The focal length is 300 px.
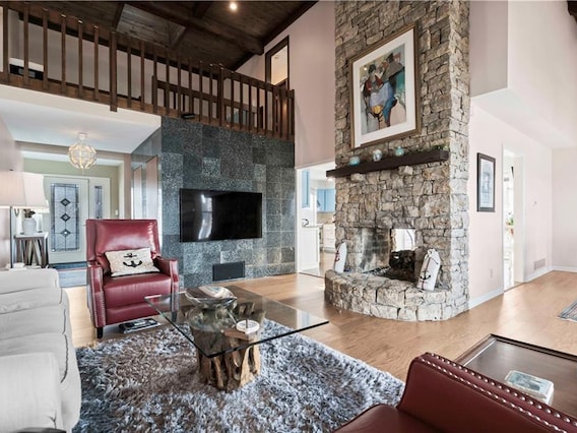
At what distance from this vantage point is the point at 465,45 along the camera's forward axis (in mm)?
3475

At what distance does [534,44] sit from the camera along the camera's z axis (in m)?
3.85

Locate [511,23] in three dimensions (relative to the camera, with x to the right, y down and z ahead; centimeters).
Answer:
(245, -211, 328)

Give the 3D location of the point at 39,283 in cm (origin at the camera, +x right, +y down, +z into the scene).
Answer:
(-195, 52, 240)

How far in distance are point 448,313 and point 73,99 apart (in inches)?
204

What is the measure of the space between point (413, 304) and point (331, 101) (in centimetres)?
364

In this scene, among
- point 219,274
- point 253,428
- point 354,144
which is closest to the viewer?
point 253,428

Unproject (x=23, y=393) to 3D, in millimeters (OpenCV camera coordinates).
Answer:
(-737, 494, 855)

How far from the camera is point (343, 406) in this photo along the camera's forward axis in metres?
1.67

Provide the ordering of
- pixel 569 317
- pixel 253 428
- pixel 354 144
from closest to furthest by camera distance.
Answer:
pixel 253 428, pixel 569 317, pixel 354 144

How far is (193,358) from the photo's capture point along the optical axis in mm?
2235

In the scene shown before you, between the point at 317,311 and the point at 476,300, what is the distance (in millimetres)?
1976

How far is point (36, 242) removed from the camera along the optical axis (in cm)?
424

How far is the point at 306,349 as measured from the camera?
2.36 m

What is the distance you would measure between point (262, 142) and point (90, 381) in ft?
14.5

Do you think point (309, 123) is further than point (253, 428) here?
Yes

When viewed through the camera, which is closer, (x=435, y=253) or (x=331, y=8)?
(x=435, y=253)

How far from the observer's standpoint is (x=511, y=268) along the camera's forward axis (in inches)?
211

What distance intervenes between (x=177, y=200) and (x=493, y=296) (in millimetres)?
4633

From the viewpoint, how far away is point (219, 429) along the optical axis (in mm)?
1497

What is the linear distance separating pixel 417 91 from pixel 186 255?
12.8 ft

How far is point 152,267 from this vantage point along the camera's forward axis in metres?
3.34

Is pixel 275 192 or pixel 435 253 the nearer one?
pixel 435 253
